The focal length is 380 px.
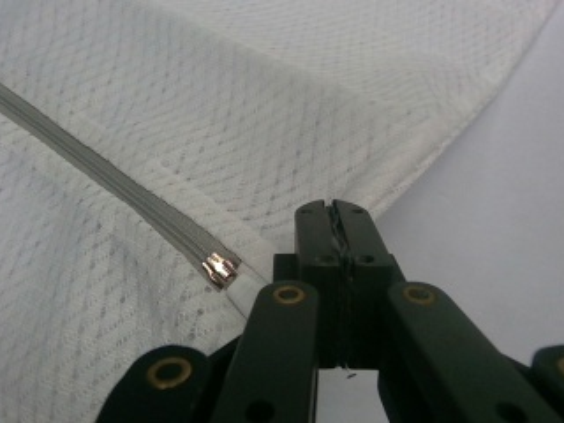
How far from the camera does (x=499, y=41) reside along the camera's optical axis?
21.5cm

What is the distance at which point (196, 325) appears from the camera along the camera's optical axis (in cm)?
11.2

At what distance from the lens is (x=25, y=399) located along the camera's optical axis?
0.116m

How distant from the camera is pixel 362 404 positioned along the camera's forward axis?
5.54 inches

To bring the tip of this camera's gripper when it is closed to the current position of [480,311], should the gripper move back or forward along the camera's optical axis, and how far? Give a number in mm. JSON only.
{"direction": "forward", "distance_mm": 44}

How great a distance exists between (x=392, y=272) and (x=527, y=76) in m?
0.196

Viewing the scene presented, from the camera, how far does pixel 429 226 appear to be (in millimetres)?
168

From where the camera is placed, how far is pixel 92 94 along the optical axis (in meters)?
0.184

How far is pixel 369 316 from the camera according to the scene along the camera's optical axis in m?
0.076

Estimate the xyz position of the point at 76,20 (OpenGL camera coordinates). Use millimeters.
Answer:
(-106, 99, -201)

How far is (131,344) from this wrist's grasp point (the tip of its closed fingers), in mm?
69

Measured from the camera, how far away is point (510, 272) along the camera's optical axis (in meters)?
0.164

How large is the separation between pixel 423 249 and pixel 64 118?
0.172m

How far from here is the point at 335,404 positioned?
5.55 inches

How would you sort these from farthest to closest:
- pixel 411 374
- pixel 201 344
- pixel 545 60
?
pixel 545 60
pixel 201 344
pixel 411 374

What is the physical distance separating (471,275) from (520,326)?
2.8cm

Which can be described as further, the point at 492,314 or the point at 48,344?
the point at 492,314

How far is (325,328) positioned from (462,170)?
13.6 centimetres

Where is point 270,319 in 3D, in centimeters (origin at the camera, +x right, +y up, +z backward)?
(-0.2, -1.8, -6.3)

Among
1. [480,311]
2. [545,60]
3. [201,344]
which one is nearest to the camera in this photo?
[201,344]

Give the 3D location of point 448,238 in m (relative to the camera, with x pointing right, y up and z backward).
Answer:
(0.074, -0.012, -0.166)

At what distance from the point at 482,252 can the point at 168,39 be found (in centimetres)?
18.4

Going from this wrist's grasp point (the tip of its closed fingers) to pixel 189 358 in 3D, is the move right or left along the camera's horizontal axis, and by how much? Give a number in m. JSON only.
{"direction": "left", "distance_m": 0.027}

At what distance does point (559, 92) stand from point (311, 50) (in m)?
0.139

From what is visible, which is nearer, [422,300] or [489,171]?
[422,300]

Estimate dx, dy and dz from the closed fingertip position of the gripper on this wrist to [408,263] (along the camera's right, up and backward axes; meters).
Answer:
(0.041, -0.016, -0.050)

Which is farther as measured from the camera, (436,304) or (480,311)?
(480,311)
